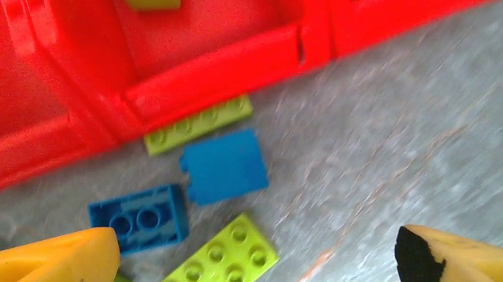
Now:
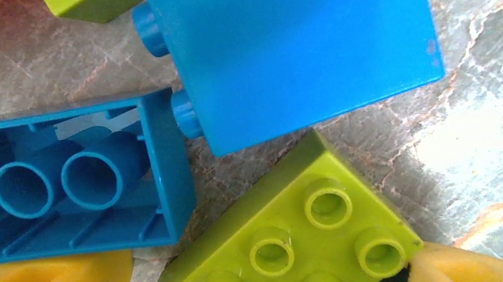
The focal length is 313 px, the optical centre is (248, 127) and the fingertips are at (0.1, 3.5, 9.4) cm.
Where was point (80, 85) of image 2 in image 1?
[145, 180]
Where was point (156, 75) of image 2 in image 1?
[179, 178]
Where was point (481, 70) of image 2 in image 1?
[312, 187]
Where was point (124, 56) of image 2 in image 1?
[167, 169]
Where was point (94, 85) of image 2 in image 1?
[151, 180]
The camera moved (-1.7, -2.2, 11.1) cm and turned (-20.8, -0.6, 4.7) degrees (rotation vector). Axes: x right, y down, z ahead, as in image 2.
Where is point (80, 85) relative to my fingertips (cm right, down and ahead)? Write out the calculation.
Same point in image 1: (145, 180)
Lens distortion: small
With the camera's turn undone = (145, 180) rotated by (20.8, 0.6, -4.7) degrees = (149, 73)
Shift in x = 149 − 80 = 69 px
Pixels from centre = 149 − 248 = -99 px
Depth = (focal length × move right − pixels from centre × move ahead) ÷ shift = (313 × (-1.7) − (-99) × 11.1) ÷ 69 = (-532.1 − (-1098.9)) ÷ 69 = 566.8 ÷ 69 = 8.2 cm
Right of the camera = (x − centre x) × depth ÷ focal length = (80 − 248) × 8.2 ÷ 313 = -4.4 cm
Down from the camera = (y − centre y) × depth ÷ focal length = (85 − 127) × 8.2 ÷ 313 = -1.1 cm
Offset = (right, down, depth) − fingertips = (-4.4, -1.1, 8.2) − (0.1, 3.5, 9.4) = (-4.5, -4.6, -1.2) cm
Between the fingers? no
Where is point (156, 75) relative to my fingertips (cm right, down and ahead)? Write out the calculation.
Same point in image 1: (179, 178)
Lens distortion: small
With the camera's turn undone = (179, 178) rotated by (20.8, 0.6, -4.7) degrees = (182, 69)
Shift in x = 182 − 156 = 26 px
Pixels from centre = 182 − 248 = -66 px
Depth = (focal length × move right − pixels from centre × move ahead) ÷ shift = (313 × (-1.7) − (-66) × 11.1) ÷ 26 = (-532.1 − (-732.6)) ÷ 26 = 200.5 ÷ 26 = 7.7 cm
Right of the camera = (x − centre x) × depth ÷ focal length = (156 − 248) × 7.7 ÷ 313 = -2.3 cm
Down from the camera = (y − centre y) × depth ÷ focal length = (75 − 127) × 7.7 ÷ 313 = -1.3 cm
Offset = (right, down, depth) − fingertips = (-2.3, -1.3, 7.7) − (0.1, 3.5, 9.4) = (-2.4, -4.8, -1.7) cm
Between the fingers? no
